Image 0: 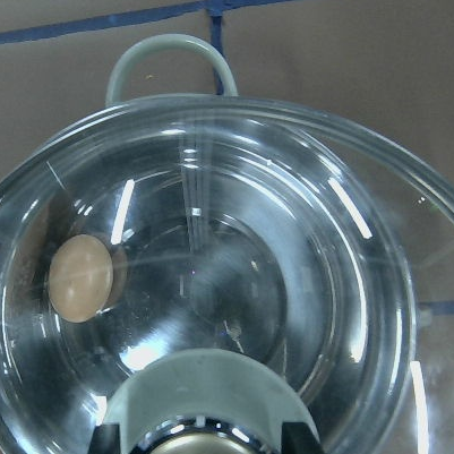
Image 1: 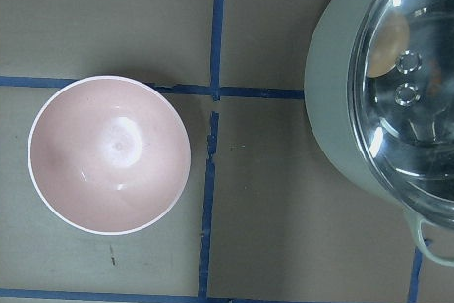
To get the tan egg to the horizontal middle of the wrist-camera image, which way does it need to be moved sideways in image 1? Left.
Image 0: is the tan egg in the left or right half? Left.
